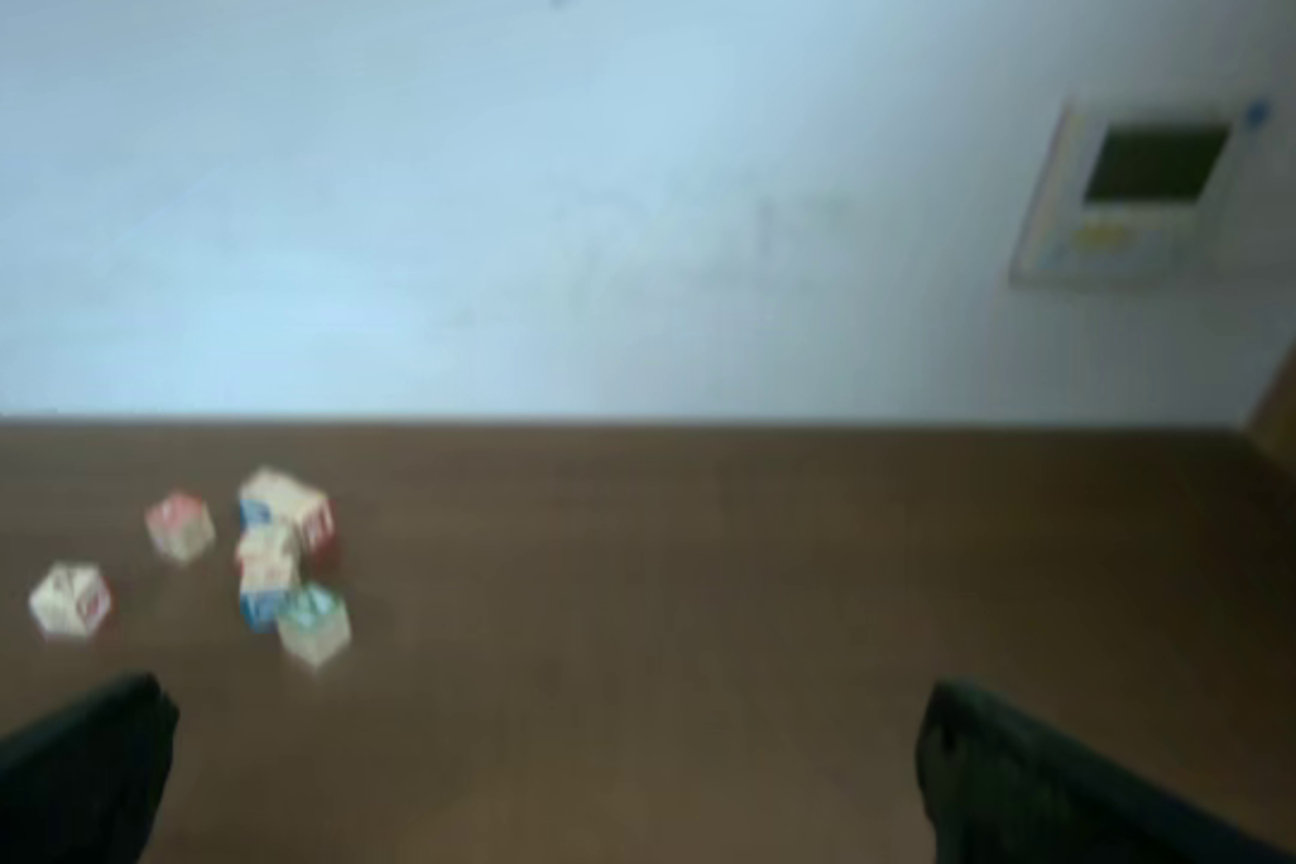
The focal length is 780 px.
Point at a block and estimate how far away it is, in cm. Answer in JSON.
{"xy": [70, 601], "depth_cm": 47.5}
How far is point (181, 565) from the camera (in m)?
0.541
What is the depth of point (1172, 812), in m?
0.063
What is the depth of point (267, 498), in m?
0.552
